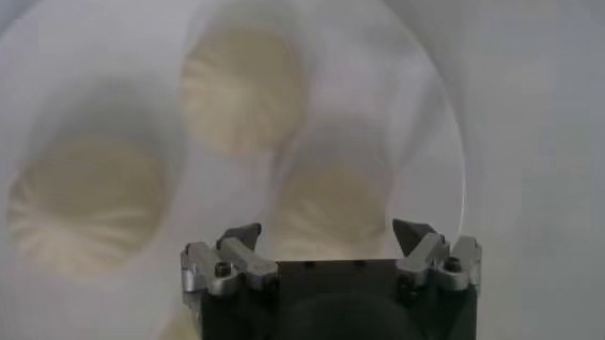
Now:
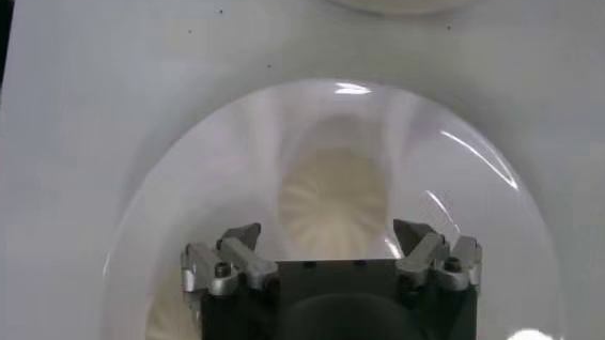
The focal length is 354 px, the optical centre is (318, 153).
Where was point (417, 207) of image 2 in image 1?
[338, 110]
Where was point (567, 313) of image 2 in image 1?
[469, 229]
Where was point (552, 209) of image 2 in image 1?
[474, 128]
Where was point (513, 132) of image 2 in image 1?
[450, 44]
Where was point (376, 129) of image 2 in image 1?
[303, 16]
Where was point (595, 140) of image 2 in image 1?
[528, 65]
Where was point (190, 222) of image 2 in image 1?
[75, 95]
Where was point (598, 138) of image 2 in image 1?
[531, 63]
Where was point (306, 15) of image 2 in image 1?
out of view
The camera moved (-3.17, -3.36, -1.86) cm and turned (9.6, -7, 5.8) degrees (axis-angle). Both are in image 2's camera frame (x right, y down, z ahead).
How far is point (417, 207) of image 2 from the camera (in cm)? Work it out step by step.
Same point in image 1: (338, 110)
Lens distortion: small
Corrected for the turn = (338, 110) rotated by (-9.6, 7, -5.8) degrees = (380, 165)
Shift in y = 165 - 207 = -42 px
Pixels from centre = 165 - 153 = 12 px
Depth = (focal length * move down - pixels from centre * move ahead) / shift = (354 * (-3.36) - 12 * (-1.86)) / (-42) = (-1189.44 - (-22.32)) / (-42) = -1167.12 / (-42) = 27.8 cm
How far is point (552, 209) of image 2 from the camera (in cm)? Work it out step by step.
Same point in image 1: (474, 128)
Lens distortion: small
Corrected for the turn = (474, 128) rotated by (-9.6, 7, -5.8) degrees = (528, 169)
Shift in y = 169 - 209 = -40 px
Pixels from centre = 169 - 153 = 16 px
Depth = (focal length * move down - pixels from centre * move ahead) / shift = (354 * (-3.36) - 16 * (-1.86)) / (-40) = (-1189.44 - (-29.76)) / (-40) = -1159.68 / (-40) = 29.0 cm
